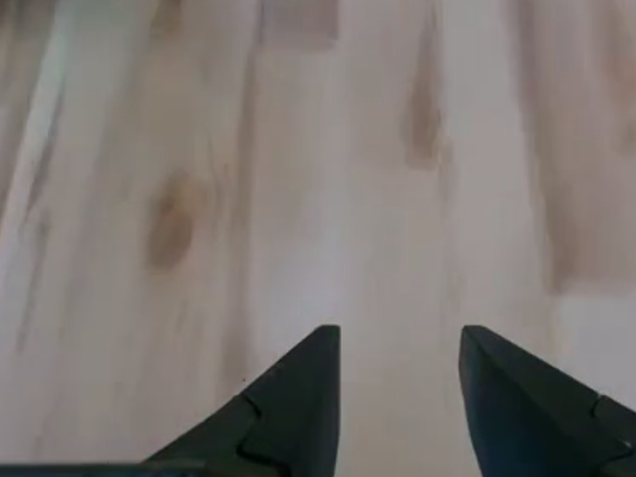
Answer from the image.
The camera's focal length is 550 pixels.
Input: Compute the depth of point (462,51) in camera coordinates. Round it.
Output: The depth of point (462,51) is 26 cm.
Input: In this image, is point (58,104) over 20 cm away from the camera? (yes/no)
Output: Yes
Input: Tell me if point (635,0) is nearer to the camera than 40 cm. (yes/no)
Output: Yes
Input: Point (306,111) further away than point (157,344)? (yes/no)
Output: Yes
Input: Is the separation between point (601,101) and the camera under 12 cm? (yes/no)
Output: No
